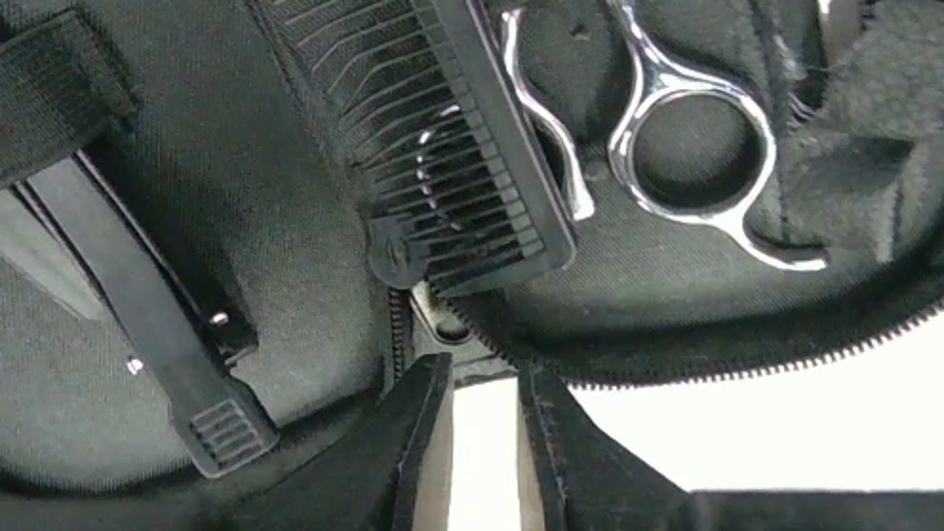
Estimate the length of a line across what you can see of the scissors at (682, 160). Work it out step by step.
Real size: about 2.4 cm
Edges: (639, 205), (749, 91)
Size in the image = sqrt((749 - 639)^2 + (205 - 91)^2) = 158 px
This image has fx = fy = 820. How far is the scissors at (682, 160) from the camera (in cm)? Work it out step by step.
Depth = focal length * real size / size in the image = 820 * 2.4 / 158 = 12.5 cm
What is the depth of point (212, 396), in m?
0.126
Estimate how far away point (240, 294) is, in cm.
14.5
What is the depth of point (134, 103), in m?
0.119
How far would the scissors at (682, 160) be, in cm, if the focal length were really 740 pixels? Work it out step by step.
Depth = focal length * real size / size in the image = 740 * 2.4 / 158 = 11.2 cm
